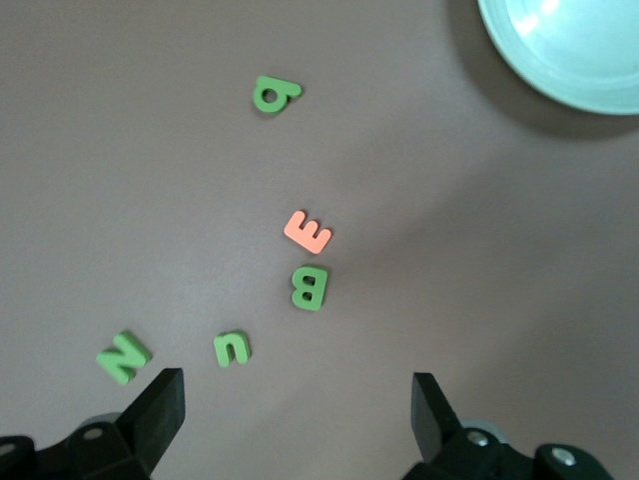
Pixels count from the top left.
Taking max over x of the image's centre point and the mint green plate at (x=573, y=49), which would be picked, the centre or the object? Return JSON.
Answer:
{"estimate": "the object"}
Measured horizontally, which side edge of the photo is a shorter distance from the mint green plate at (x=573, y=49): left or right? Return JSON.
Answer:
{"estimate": "right"}
